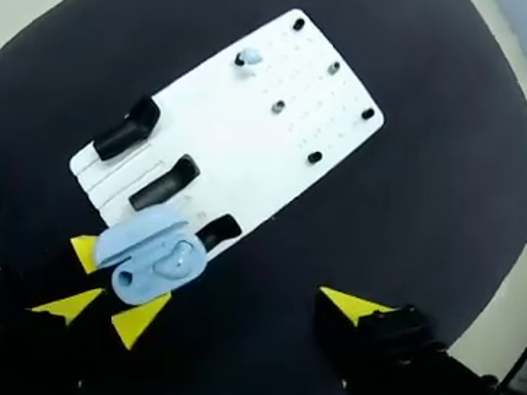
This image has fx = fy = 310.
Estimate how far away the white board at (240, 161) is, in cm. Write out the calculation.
Physical size ≈ 15.8 cm
Edges: (179, 80), (277, 211)
Apparent size = sqrt((277 - 179)^2 + (211 - 80)^2) = 164 px
Distance = focal length * physical size / apparent size = 310 * 15.8 / 164 = 29.9 cm
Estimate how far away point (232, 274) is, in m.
0.283
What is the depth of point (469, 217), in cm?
30.4
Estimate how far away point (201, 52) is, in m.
0.290
